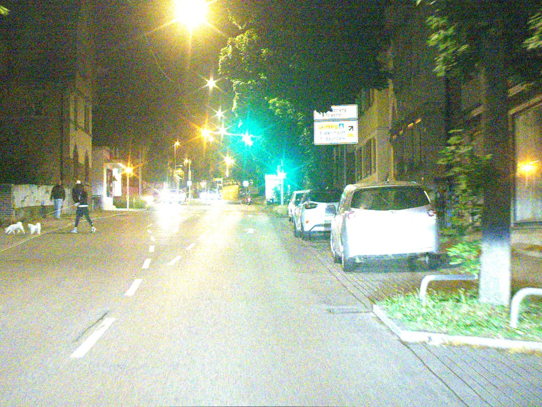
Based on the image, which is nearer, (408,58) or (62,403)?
(62,403)

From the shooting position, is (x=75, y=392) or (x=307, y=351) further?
(x=307, y=351)

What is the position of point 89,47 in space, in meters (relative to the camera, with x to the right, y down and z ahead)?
(-10.36, -8.82, 66.12)

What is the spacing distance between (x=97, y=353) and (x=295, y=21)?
2823cm

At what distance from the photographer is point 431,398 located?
27.8 feet

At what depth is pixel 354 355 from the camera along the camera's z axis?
1050 cm

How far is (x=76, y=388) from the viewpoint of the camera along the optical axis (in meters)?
8.82

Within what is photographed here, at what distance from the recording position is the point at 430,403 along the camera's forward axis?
27.0 ft

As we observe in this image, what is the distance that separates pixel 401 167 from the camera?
4464cm

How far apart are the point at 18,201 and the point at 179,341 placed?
1387 inches

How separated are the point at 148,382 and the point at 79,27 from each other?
5562cm

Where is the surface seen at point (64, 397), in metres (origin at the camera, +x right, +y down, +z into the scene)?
(-1.50, 1.40, 8.44)

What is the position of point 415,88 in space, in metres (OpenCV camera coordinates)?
(5.08, -4.02, 41.02)

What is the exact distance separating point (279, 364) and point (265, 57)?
29554 millimetres

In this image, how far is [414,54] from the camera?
135 ft

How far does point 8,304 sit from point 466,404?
8.14m

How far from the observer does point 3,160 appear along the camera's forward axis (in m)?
51.9

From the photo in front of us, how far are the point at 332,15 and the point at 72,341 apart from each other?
108 feet

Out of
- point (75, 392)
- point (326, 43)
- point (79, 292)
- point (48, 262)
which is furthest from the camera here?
point (326, 43)

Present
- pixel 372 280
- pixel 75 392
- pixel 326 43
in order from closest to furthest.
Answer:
1. pixel 75 392
2. pixel 372 280
3. pixel 326 43

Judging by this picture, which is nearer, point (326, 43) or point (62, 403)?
point (62, 403)

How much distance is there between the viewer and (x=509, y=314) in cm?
1218

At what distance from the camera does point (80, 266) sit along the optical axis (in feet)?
72.8
